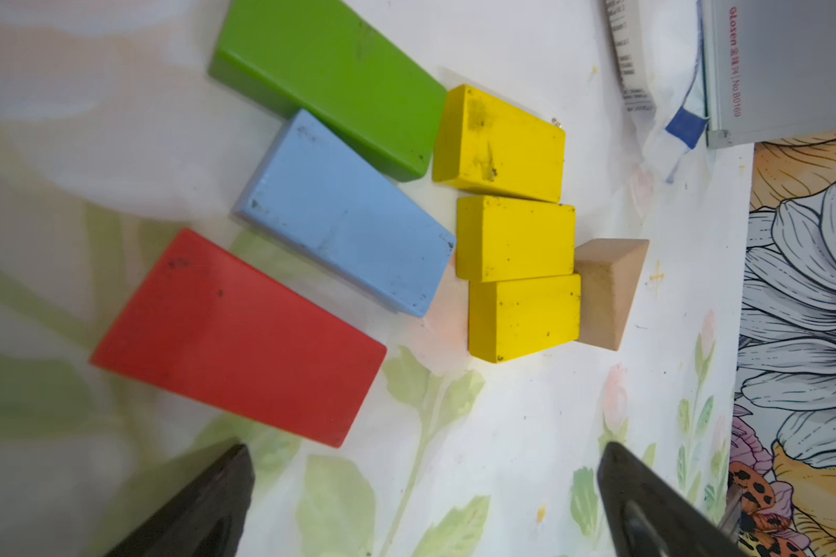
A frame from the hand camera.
I'm aiming for the green block @ (x=299, y=54): left or right from here?
Answer:
left
Before grasping the tan triangle @ (x=607, y=260), does the gripper need to go left?
Answer:
nope
For the gripper to line up with the tan triangle @ (x=607, y=260), what vertical move in the gripper's own frame is needed (centimeters)?
Answer:
up by 1.6 centimetres
